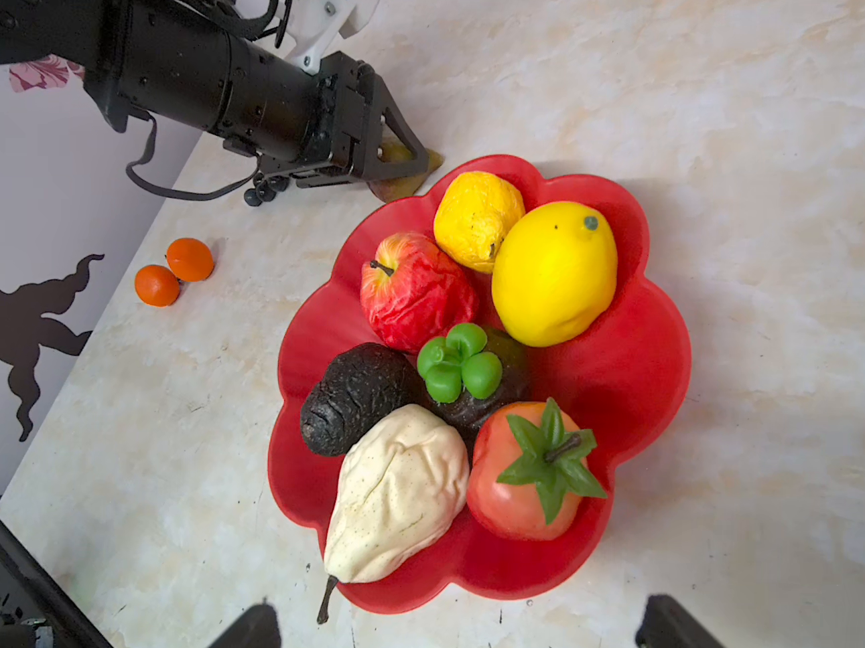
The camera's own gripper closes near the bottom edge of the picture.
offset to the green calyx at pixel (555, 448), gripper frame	3.8 cm right, then 2.4 cm down, then 9.5 cm forward.
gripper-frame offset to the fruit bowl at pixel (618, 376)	8.1 cm right, then 2.0 cm down, then 14.9 cm forward.
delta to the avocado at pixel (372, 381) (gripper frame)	5.3 cm left, then 3.4 cm down, then 16.8 cm forward.
